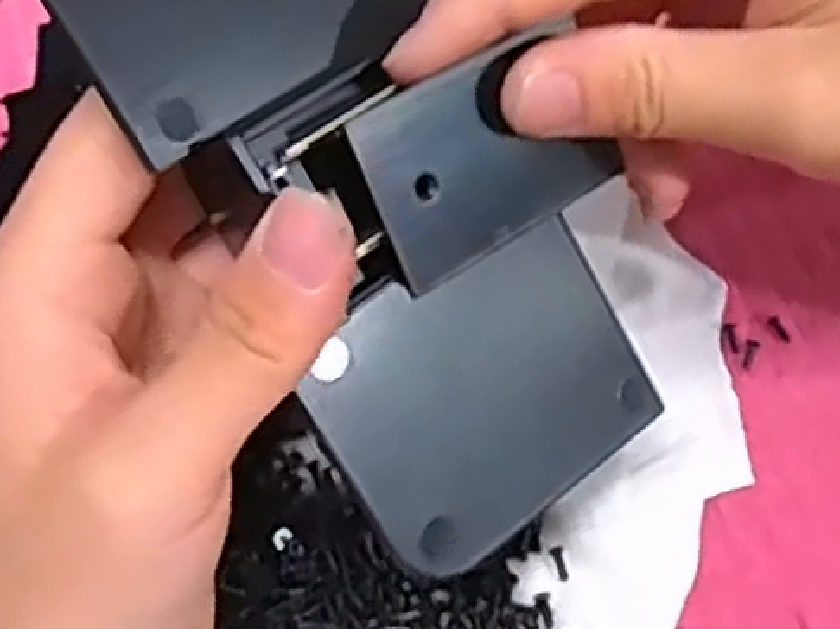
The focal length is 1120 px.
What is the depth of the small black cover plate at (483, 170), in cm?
21.4
